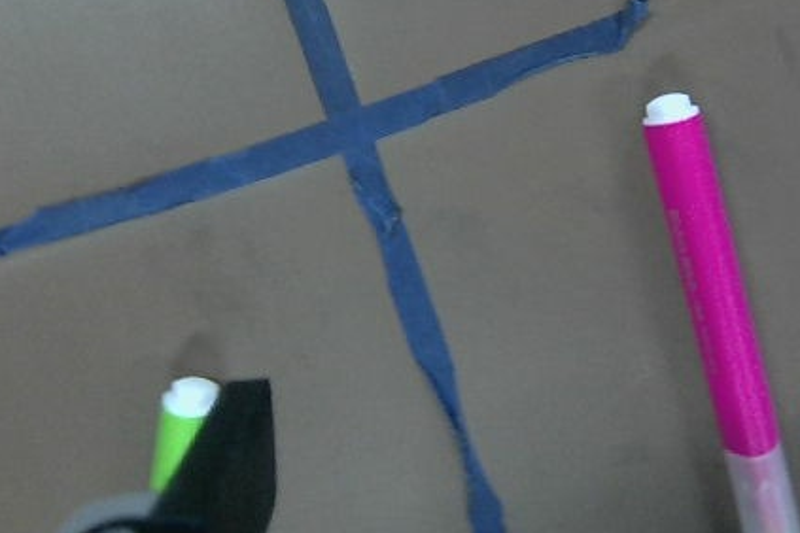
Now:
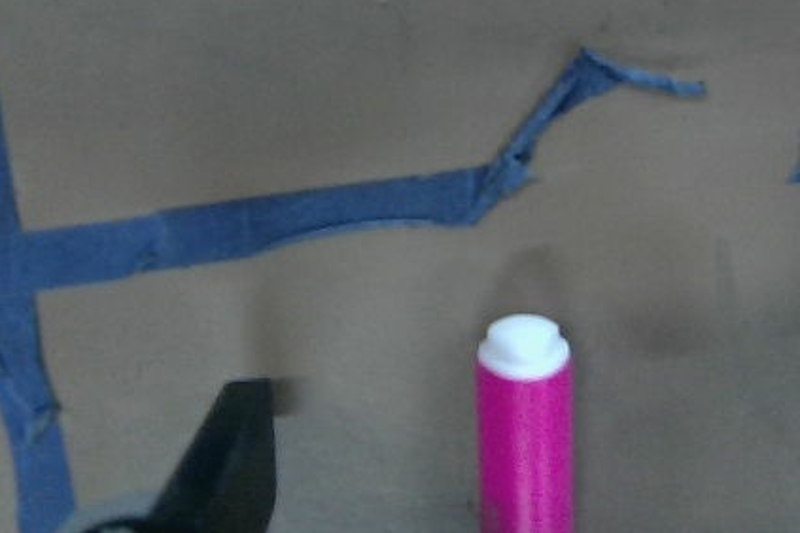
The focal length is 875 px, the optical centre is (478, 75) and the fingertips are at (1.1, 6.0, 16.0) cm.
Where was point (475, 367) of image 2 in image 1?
[643, 130]
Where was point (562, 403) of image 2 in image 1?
[703, 140]
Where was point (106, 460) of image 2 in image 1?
[434, 236]
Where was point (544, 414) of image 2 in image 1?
[693, 147]
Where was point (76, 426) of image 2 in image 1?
[412, 219]
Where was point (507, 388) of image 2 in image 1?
[667, 131]
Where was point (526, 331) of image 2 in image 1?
[669, 101]
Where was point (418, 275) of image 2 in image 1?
[595, 87]
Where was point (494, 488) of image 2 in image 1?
[672, 201]
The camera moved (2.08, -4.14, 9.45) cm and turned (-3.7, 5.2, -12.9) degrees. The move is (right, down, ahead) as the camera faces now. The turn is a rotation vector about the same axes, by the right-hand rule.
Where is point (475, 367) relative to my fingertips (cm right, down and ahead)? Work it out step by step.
Match in image 1: (643, 130)
Lens distortion: small
Without the rotation = (643, 130) rotated by (3.7, -5.2, 12.9) degrees = (552, 100)
Disparity in y = 100 - 367 = -267 px
Pixels from centre = 100 - 75 = 25 px
Depth = (focal length · move down - pixels from centre · move ahead) / disparity = (875 · (-4.14) - 25 · 9.45) / (-267) = (-3622.5 - 236.25) / (-267) = -3858.75 / (-267) = 14.5 cm
Right of the camera = (x - centre x) · depth / focal length = (475 - 478) · 14.5 / 875 = 0.0 cm
Down from the camera = (y - centre y) · depth / focal length = (367 - 75) · 14.5 / 875 = 4.8 cm
Offset = (right, down, depth) - fingertips = (0.0, 4.8, 14.5) - (1.1, 6.0, 16.0) = (-1.1, -1.2, -1.5) cm
Between the fingers? maybe
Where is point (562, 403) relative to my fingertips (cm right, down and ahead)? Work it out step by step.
Match in image 1: (703, 140)
Lens distortion: small
Without the rotation = (703, 140) rotated by (3.7, -5.2, 12.9) degrees = (607, 122)
Disparity in y = 122 - 403 = -281 px
Pixels from centre = 122 - 75 = 47 px
Depth = (focal length · move down - pixels from centre · move ahead) / disparity = (875 · (-4.14) - 47 · 9.45) / (-281) = (-3622.5 - 444.15) / (-281) = -4066.65 / (-281) = 14.5 cm
Right of the camera = (x - centre x) · depth / focal length = (562 - 478) · 14.5 / 875 = 1.4 cm
Down from the camera = (y - centre y) · depth / focal length = (403 - 75) · 14.5 / 875 = 5.4 cm
Offset = (right, down, depth) - fingertips = (1.4, 5.4, 14.5) - (1.1, 6.0, 16.0) = (0.3, -0.6, -1.5) cm
Between the fingers? yes
